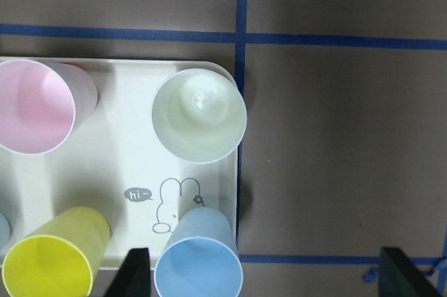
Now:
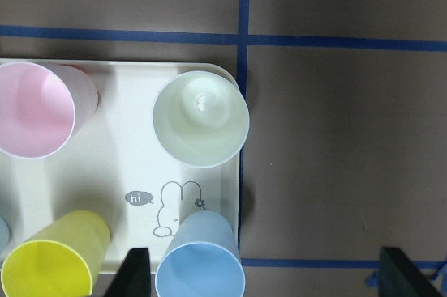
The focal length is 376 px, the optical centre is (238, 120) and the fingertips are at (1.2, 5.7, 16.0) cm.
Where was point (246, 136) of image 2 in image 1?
[244, 133]
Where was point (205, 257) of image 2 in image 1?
[204, 253]
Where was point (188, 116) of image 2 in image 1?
[187, 113]
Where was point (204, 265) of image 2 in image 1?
[203, 260]
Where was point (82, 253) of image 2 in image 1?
[82, 249]
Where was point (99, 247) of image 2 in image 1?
[99, 243]
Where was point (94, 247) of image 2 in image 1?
[94, 243]
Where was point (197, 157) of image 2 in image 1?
[196, 154]
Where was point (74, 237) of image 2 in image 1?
[74, 233]
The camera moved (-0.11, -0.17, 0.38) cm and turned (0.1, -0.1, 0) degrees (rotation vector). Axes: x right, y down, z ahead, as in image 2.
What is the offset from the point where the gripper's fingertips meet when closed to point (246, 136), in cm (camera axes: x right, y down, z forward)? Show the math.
In image 1: (244, 133)
Lens distortion: small
Corrected for the turn = (244, 133) rotated by (-0.1, 0.1, 0) degrees = (245, 134)
Disparity in y = 134 − 136 = -2 px, too small to triangulate
Estimated depth ≈ 29.7 cm
Right of the camera = (x − centre x) × depth / focal length = (246 − 238) × 29.7 / 376 = 0.6 cm
Down from the camera = (y − centre y) × depth / focal length = (136 − 120) × 29.7 / 376 = 1.3 cm
Offset = (right, down, depth) − fingertips = (0.6, 1.3, 29.7) − (1.2, 5.7, 16.0) = (-0.6, -4.4, 13.7) cm
Is that point where the fingertips would close? no
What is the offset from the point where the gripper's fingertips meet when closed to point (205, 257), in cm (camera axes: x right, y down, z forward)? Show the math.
In image 1: (204, 253)
Lens distortion: small
Corrected for the turn = (204, 253) rotated by (-0.1, 0.1, 0) degrees = (205, 254)
Disparity in y = 254 − 257 = -3 px, too small to triangulate
Estimated depth ≈ 39.9 cm
Right of the camera = (x − centre x) × depth / focal length = (205 − 238) × 39.9 / 376 = -3.5 cm
Down from the camera = (y − centre y) × depth / focal length = (257 − 120) × 39.9 / 376 = 14.5 cm
Offset = (right, down, depth) − fingertips = (-3.5, 14.5, 39.9) − (1.2, 5.7, 16.0) = (-4.7, 8.8, 23.9) cm
Is that point where the fingertips would close? no
